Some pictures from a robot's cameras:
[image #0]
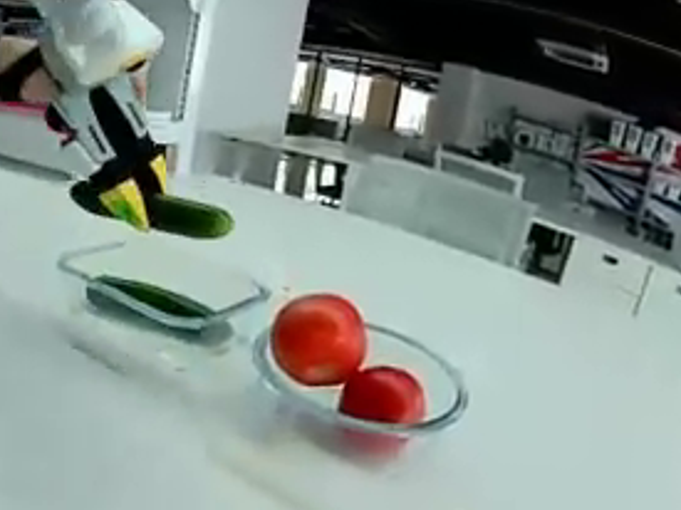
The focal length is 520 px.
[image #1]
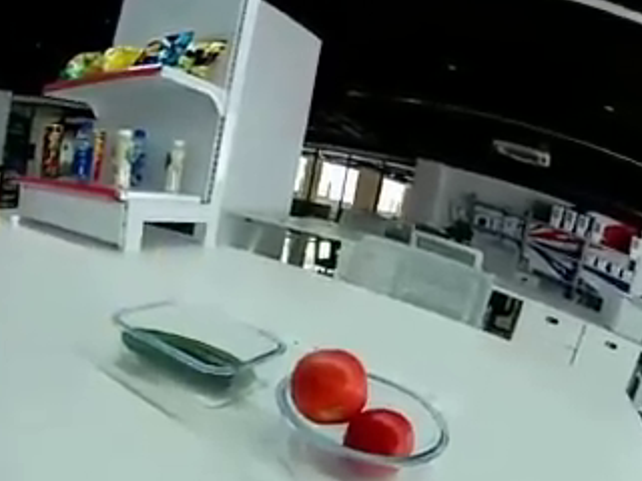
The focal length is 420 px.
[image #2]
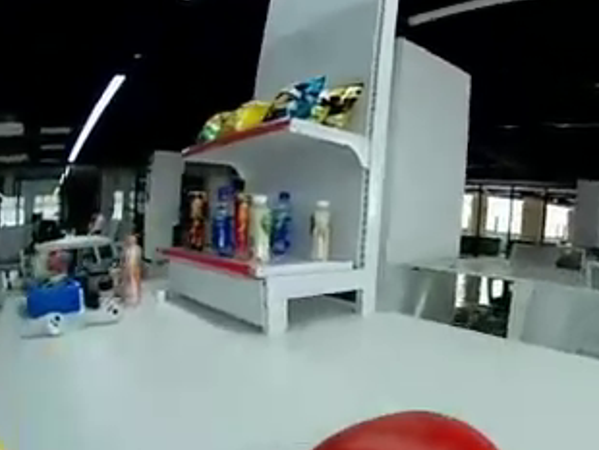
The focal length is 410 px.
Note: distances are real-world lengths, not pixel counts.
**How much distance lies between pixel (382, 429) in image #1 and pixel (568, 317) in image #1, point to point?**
87.5 inches.

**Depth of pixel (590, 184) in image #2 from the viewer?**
181.7 inches.

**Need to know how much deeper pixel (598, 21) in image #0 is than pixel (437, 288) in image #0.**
132.3 inches.

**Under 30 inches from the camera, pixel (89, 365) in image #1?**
Yes.

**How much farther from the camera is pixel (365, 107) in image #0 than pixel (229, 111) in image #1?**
182.4 inches.

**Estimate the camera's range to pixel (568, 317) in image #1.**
82.6 inches.

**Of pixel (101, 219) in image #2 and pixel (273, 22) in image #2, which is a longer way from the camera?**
Pixel (101, 219) in image #2.

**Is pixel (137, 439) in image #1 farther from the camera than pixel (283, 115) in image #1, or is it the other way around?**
Pixel (283, 115) in image #1.

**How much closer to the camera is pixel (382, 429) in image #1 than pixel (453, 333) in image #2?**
24.8 inches.

